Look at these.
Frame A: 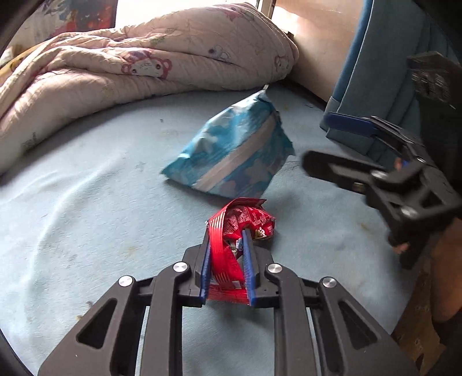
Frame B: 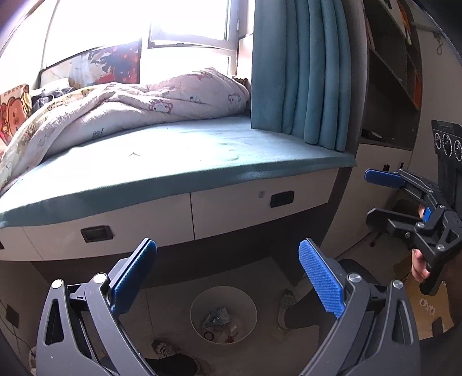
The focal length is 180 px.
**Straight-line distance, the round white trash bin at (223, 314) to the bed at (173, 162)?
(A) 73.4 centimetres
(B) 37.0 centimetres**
(A)

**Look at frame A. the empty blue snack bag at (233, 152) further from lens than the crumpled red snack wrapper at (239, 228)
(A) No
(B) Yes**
(B)

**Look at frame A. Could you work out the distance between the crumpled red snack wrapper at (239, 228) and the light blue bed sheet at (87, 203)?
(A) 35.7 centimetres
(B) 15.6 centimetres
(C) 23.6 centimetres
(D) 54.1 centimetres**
(B)

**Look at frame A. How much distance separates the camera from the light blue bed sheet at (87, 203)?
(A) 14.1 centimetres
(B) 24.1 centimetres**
(A)

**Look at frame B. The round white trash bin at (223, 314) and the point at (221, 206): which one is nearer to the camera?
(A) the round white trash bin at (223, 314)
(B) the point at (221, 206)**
(B)

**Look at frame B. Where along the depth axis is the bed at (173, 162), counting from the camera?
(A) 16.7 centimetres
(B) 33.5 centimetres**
(B)

